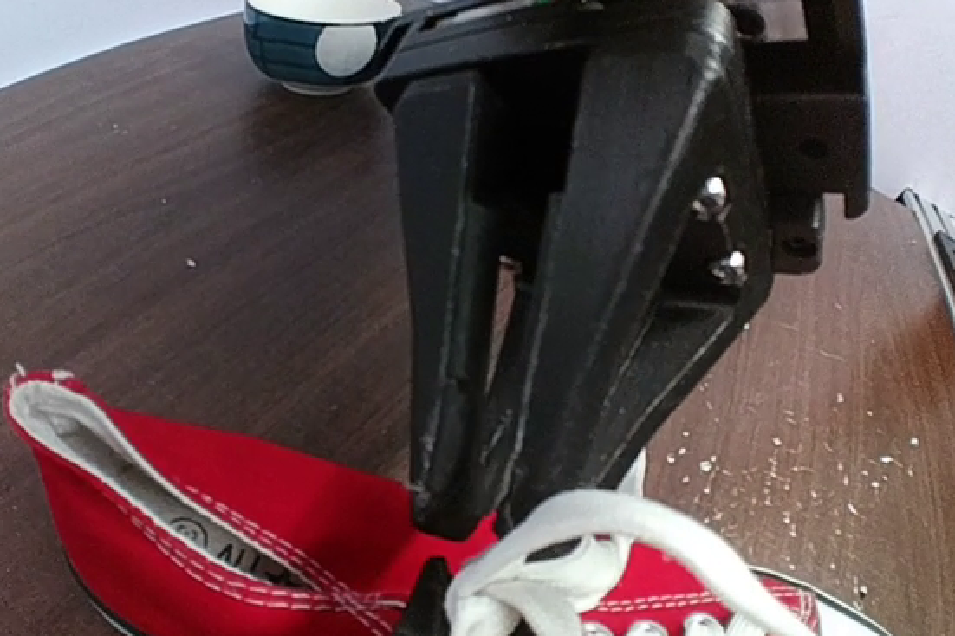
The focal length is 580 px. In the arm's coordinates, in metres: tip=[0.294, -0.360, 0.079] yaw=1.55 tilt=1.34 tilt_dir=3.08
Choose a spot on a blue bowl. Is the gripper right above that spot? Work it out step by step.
Blue bowl: pixel (314, 37)
Spot straight below the gripper: (465, 583)
Gap right in the image ~ -0.096 m
Gap up in the image ~ 0.315 m
Image right, in the arm's axes = (cos(yaw), sin(yaw)) = (cos(1.55), sin(1.55)) = (0.021, 1.000)
Image up, in the arm's axes = (-sin(yaw), cos(yaw)) = (-1.000, 0.021)
Move = gap right * image right + gap up * image up = -0.096 * (0.021, 1.000) + 0.315 * (-1.000, 0.021) = (-0.317, -0.089) m
Target = tip + move = (0.294, -0.360) + (-0.317, -0.089) = (-0.023, -0.449) m
Length of the move = sqrt((-0.317)**2 + (-0.089)**2) = 0.329 m
Lined up (within 0.02 m)? 0.329 >= 0.02, so no
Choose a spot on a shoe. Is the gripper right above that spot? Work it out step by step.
Shoe: pixel (253, 558)
Spot straight below the gripper: (465, 583)
Gap right in the image ~ -0.041 m
Gap up in the image ~ 0.008 m
Image right, in the arm's axes = (cos(yaw), sin(yaw)) = (cos(1.55), sin(1.55)) = (0.021, 1.000)
Image up, in the arm's axes = (-sin(yaw), cos(yaw)) = (-1.000, 0.021)
Move = gap right * image right + gap up * image up = -0.041 * (0.021, 1.000) + 0.008 * (-1.000, 0.021) = (-0.009, -0.041) m
Target = tip + move = (0.294, -0.360) + (-0.009, -0.041) = (0.285, -0.401) m
Length of the move = sqrt((-0.009)**2 + (-0.041)**2) = 0.042 m
Lined up (within 0.02 m)? 0.042 >= 0.02, so no
